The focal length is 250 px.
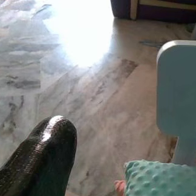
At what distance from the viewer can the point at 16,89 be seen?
1.391 metres

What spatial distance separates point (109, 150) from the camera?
1.064 metres

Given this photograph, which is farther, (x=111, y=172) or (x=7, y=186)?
(x=111, y=172)

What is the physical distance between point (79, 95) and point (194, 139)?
2.941 feet

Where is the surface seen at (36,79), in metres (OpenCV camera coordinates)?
(-0.332, -0.102, 1.454)

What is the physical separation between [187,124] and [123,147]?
0.622m

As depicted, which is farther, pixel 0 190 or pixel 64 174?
pixel 64 174

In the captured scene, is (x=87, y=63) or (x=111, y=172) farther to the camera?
(x=87, y=63)

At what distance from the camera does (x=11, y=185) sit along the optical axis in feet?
0.208

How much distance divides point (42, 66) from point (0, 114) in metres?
0.411

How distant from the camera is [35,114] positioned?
124.5 centimetres

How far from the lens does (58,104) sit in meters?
1.295

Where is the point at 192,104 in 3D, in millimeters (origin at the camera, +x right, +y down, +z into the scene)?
(181, 13, 454)

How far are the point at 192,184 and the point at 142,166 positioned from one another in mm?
103

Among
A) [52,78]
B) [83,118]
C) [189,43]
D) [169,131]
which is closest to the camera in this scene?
[189,43]

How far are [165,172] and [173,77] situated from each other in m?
0.177

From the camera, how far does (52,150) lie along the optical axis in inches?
3.12

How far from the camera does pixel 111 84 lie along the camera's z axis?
140.8 centimetres

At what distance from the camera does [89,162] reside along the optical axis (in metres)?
1.026

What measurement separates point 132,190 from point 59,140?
391 mm

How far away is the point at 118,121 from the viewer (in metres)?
1.195

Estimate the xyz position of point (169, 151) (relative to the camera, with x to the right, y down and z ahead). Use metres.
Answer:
(0.313, 0.237, 1.047)

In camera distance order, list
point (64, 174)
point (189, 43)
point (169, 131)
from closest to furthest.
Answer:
1. point (64, 174)
2. point (189, 43)
3. point (169, 131)
